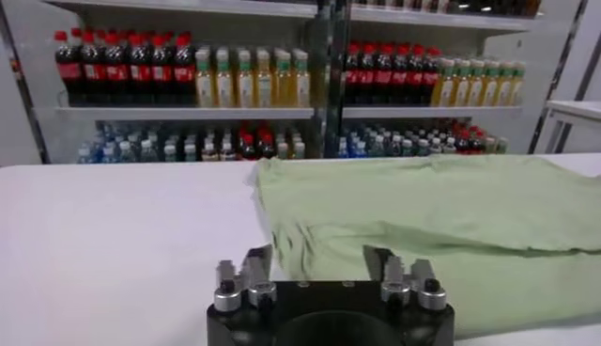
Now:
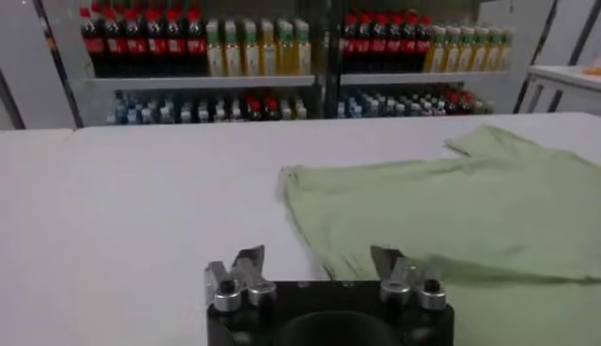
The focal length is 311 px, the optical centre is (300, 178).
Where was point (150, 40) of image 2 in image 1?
[133, 67]
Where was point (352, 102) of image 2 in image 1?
[355, 138]
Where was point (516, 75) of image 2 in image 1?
[529, 111]
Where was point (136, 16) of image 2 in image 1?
[119, 41]
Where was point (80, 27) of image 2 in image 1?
[54, 52]
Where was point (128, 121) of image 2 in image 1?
[103, 155]
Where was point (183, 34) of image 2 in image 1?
[170, 61]
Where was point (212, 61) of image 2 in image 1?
[201, 90]
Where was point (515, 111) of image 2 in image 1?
[531, 148]
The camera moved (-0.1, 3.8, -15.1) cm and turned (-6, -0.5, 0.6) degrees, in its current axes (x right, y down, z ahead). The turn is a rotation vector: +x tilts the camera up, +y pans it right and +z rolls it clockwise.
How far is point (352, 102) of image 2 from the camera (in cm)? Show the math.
Match in image 1: (355, 138)
Lens distortion: small
Corrected for the turn = (355, 138) rotated by (6, 0.5, -0.6) degrees = (358, 104)
Disparity in x = 358 - 352 = 6 px, too small to triangulate
Estimated depth ≈ 152.4 cm
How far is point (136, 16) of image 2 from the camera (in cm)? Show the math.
Match in image 1: (119, 41)
Lens distortion: small
Corrected for the turn = (119, 41) rotated by (6, 0.5, -0.6) degrees = (111, 3)
Disparity in x = 111 - 136 = -25 px
Pixels from centre = 111 - 300 = -189 px
Depth = (focal length * move right - pixels from centre * move ahead) / disparity = (311 * (-0.1) - (-189) * (-15.1)) / (-25) = (-31.1 - 2853.9) / (-25) = -2885 / (-25) = 115.4 cm
